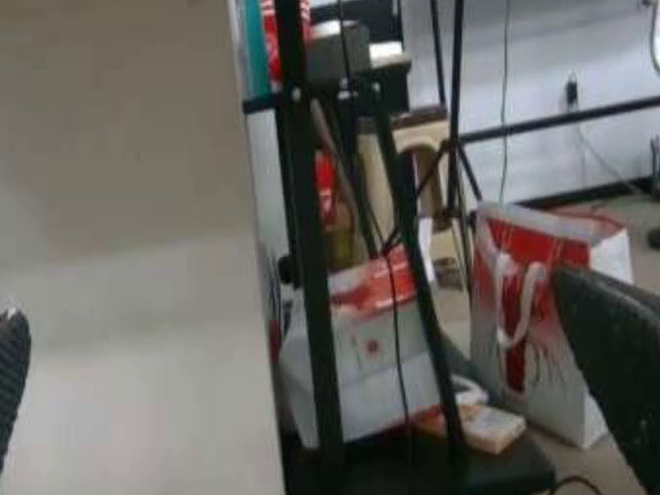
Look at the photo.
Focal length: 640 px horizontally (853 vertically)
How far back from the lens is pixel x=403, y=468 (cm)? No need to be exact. The depth is 109 centimetres.
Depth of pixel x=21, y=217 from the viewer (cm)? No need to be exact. Estimated at 83 centimetres.
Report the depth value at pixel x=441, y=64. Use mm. Its depth is about 2735 millimetres.
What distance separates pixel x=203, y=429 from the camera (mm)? About 902 millimetres from the camera.
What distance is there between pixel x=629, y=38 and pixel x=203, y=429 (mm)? Looks like 2805 millimetres.
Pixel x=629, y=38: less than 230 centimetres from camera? No.
